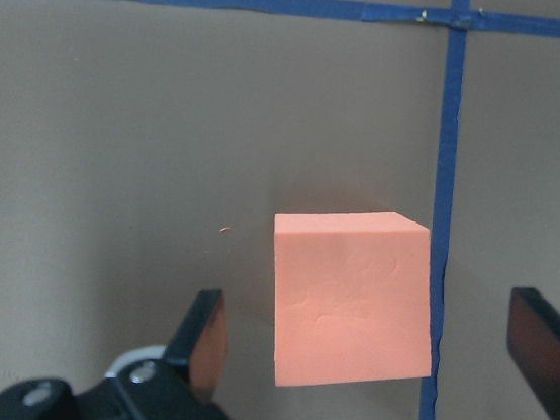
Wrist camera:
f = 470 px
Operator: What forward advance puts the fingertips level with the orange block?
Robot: Roughly 0.9 inches
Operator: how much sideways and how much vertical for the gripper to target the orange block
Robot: Left: 0.2 inches; up: 0.1 inches
